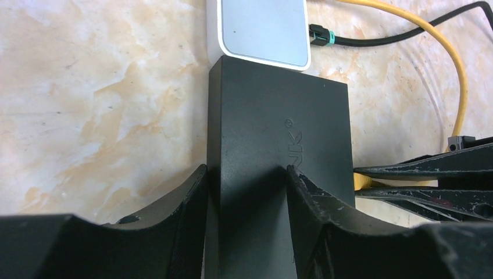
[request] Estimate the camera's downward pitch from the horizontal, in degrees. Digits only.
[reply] 63
